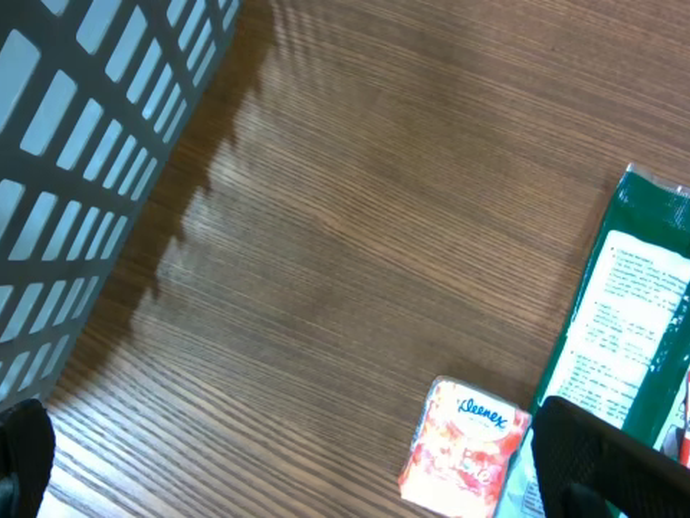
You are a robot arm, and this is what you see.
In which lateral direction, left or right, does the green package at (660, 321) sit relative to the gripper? Right, as far as I can tell.
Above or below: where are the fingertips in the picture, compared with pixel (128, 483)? The fingertips appear above pixel (128, 483) in the picture.
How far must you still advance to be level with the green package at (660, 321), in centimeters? The green package at (660, 321): 16.2 centimeters.
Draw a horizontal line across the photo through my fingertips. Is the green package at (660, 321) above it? Yes.
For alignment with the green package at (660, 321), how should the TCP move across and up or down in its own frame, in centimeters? Shift 21.8 centimeters right and 8.2 centimeters down.
